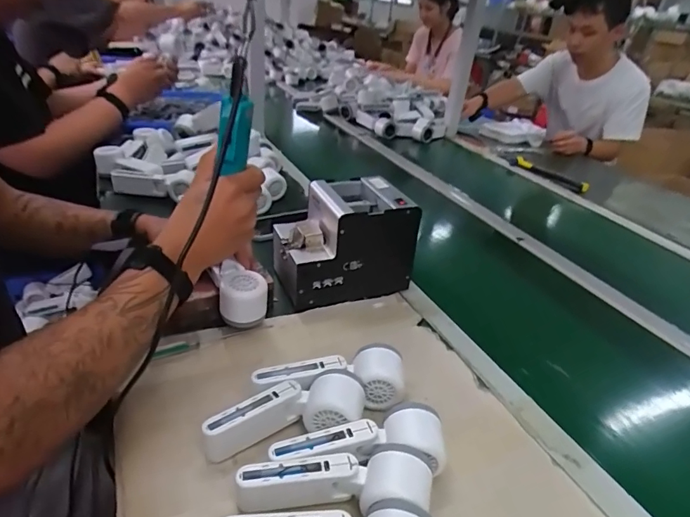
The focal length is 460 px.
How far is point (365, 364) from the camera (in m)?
0.481
